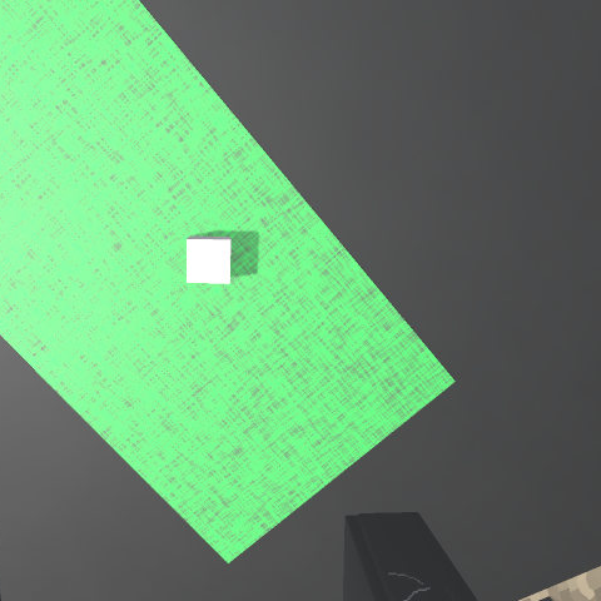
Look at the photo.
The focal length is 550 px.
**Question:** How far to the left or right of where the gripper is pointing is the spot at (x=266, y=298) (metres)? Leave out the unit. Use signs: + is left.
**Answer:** -0.033

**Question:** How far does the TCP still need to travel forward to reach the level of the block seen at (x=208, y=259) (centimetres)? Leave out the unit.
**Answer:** 29.7

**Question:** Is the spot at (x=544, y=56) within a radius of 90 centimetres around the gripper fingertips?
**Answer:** yes

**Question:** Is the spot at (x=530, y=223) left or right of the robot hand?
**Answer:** right

